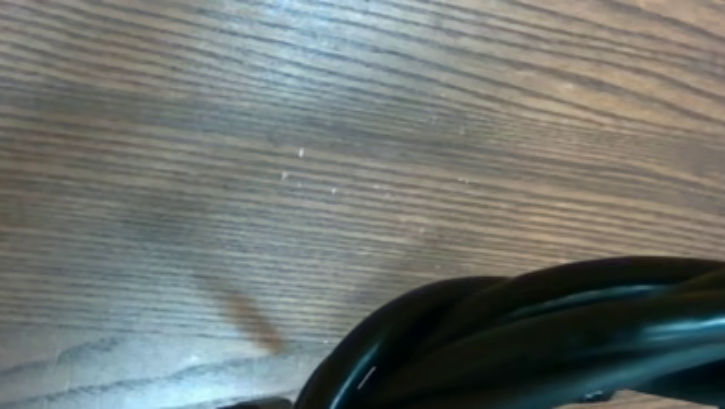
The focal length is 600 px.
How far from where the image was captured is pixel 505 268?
0.864 ft

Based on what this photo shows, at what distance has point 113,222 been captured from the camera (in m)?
0.213

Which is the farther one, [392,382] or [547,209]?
[547,209]

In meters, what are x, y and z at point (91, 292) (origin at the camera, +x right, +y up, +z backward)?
(-0.101, -0.033, -0.217)

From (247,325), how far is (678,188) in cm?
20.1

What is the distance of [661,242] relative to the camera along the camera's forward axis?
0.282 m

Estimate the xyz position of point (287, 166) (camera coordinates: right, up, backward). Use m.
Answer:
(-0.028, 0.014, -0.225)

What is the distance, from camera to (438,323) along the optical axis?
8.6 centimetres

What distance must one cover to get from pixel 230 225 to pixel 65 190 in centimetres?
5.9

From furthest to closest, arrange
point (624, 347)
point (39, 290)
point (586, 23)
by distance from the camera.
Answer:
point (586, 23) → point (39, 290) → point (624, 347)

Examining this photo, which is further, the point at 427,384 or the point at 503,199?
the point at 503,199

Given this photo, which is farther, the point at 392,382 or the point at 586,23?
the point at 586,23

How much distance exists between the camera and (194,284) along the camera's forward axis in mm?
227

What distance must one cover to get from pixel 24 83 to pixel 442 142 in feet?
0.493

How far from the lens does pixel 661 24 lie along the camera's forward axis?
253 millimetres

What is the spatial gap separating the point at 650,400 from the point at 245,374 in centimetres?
21.2

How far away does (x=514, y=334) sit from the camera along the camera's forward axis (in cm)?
8.0

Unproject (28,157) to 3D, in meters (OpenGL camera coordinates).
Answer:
(-0.114, 0.016, -0.200)

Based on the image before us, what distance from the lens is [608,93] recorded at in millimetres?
254

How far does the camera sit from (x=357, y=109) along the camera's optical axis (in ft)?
0.746

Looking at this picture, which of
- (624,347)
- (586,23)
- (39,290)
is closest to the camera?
(624,347)

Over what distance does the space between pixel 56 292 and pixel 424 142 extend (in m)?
0.150

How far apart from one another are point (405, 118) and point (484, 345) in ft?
0.530
